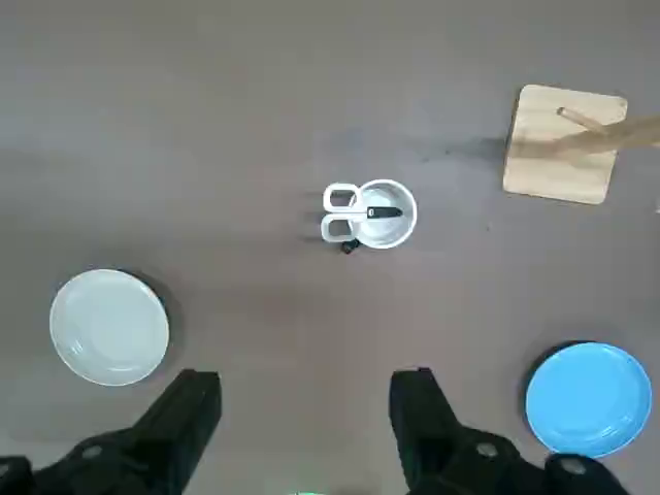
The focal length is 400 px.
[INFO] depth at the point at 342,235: 63.4 cm
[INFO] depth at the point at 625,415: 65.1 cm
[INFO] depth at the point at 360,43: 60.3 cm
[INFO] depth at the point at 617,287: 63.5 cm
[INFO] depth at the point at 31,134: 64.2 cm
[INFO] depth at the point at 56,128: 63.9 cm
